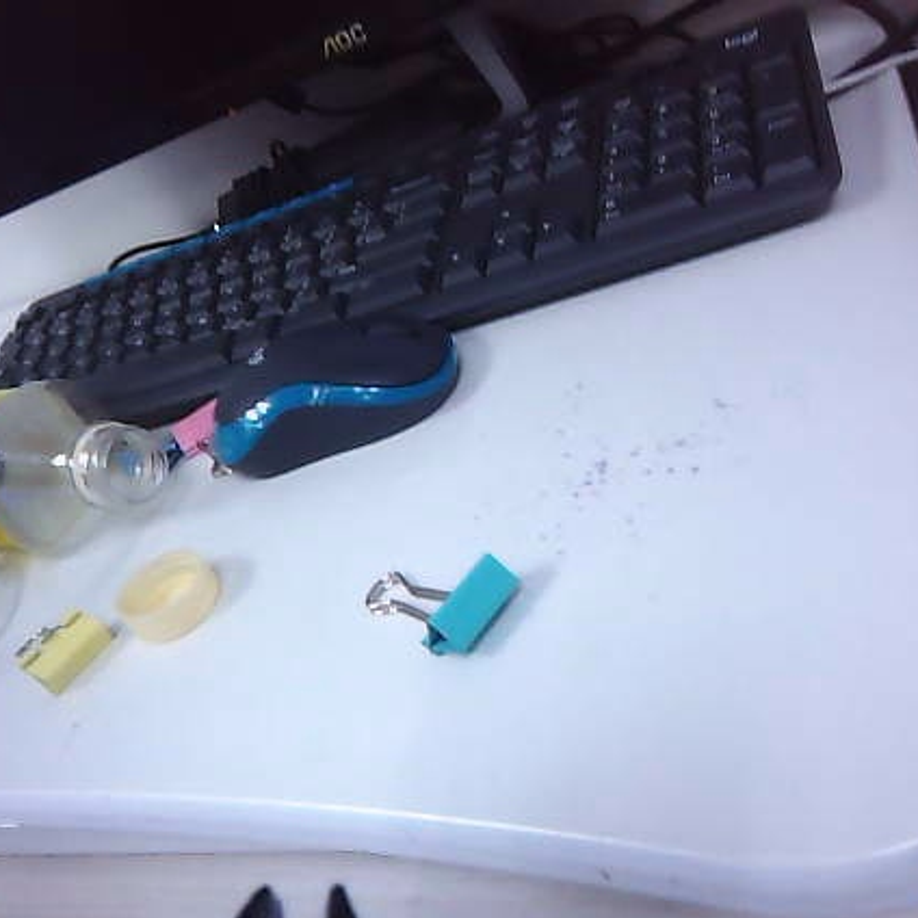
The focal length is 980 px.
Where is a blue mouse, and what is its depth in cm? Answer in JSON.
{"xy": [328, 390], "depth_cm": 34.1}
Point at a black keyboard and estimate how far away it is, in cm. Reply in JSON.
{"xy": [654, 167], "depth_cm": 36.6}
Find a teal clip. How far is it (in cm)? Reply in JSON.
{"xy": [470, 607], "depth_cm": 24.6}
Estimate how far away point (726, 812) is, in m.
0.187
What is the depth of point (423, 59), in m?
0.550
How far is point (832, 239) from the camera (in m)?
0.320
